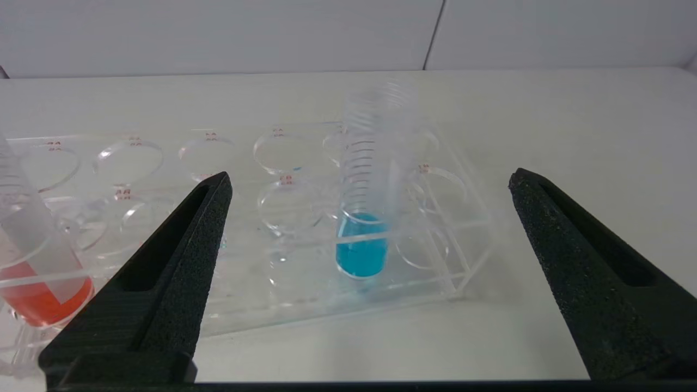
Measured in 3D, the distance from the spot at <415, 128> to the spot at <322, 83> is 109 mm.
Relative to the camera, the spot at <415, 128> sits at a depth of 329 mm.
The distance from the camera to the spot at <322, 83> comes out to 362 mm.
